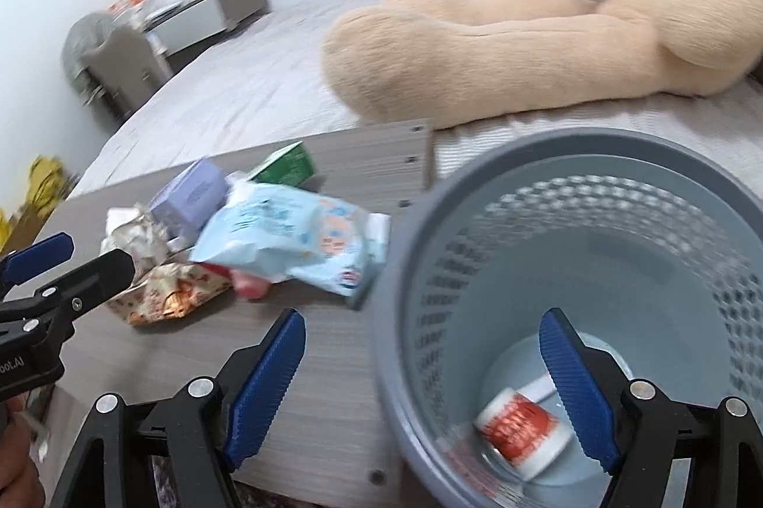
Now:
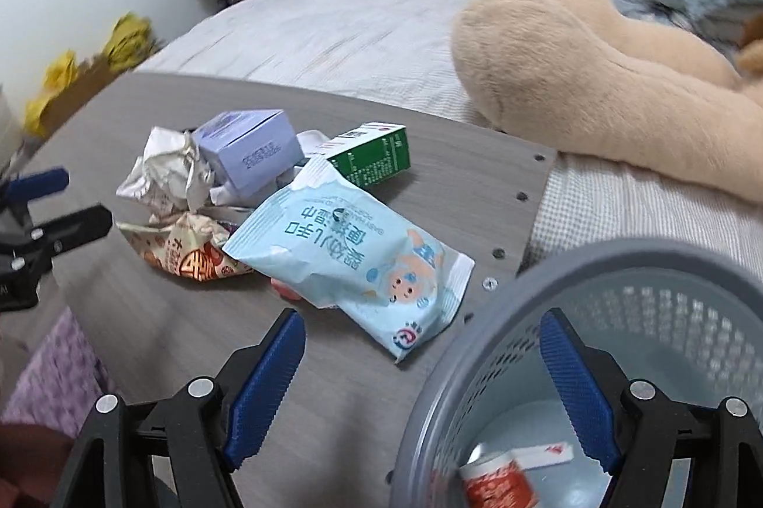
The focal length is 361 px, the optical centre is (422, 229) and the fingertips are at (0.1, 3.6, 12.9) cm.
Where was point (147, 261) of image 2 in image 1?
[134, 323]
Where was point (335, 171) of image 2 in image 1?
[256, 184]
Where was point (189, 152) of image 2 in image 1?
[143, 218]
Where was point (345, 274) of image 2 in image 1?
[284, 243]
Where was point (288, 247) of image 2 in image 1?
[236, 238]
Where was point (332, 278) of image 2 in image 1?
[275, 250]
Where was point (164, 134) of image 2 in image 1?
[119, 212]
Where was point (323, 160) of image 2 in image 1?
[246, 182]
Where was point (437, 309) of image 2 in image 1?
[366, 252]
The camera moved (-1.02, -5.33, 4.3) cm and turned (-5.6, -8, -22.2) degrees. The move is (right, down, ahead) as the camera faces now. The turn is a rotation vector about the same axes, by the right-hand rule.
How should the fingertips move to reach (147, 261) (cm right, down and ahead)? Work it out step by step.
In image 1: (134, 323)
Lens distortion: too large to triangulate
Estimated depth ≈ 19.2 cm
Right of the camera ≈ -18.6 cm
Down from the camera ≈ 2.2 cm
From the fingertips = (right, down, depth) - fingertips = (-18.6, 2.2, 19.2) - (0.1, 3.6, 12.9) = (-18.7, -1.4, 6.3) cm
Between the fingers? no
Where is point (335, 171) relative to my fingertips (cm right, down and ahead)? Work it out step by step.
In image 1: (256, 184)
Lens distortion: too large to triangulate
Estimated depth ≈ 17.8 cm
Right of the camera = (x - centre x) · depth / focal length = (335 - 422) · 17.8 / 361 = -4.3 cm
Down from the camera = (y - centre y) · depth / focal length = (171 - 229) · 17.8 / 361 = -2.9 cm
From the fingertips = (right, down, depth) - fingertips = (-4.3, -2.9, 17.8) - (0.1, 3.6, 12.9) = (-4.4, -6.5, 4.9) cm
Between the fingers? no
